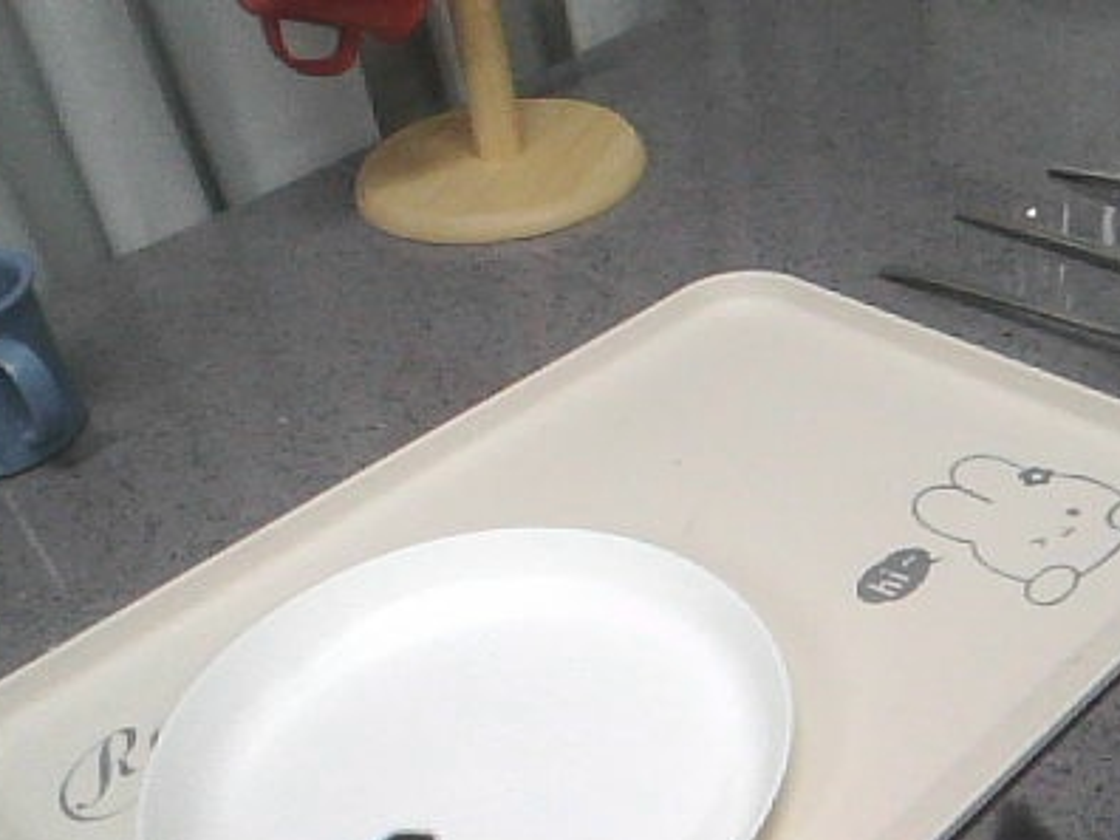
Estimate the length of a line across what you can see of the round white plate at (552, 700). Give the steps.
Physical size ~ 18.2 cm
Edges: (176, 706), (765, 820)
Size in pixels = sqrt((765 - 176)**2 + (820 - 706)**2) = 600 px
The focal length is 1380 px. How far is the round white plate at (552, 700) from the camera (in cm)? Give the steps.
Distance from the camera = focal length * physical size / size in pixels = 1380 * 18.2 / 600 = 41.9 cm
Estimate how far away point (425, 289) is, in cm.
64.8
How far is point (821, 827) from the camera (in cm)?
38.0
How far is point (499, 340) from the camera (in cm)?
60.4
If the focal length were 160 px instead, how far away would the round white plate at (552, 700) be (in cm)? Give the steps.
Distance from the camera = focal length * physical size / size in pixels = 160 * 18.2 / 600 = 4.9 cm
